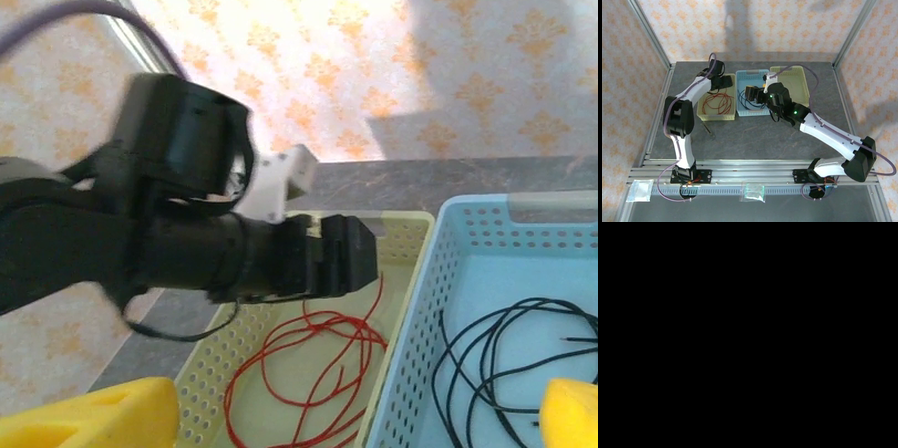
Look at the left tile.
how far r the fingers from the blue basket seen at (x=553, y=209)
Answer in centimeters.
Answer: 36.8
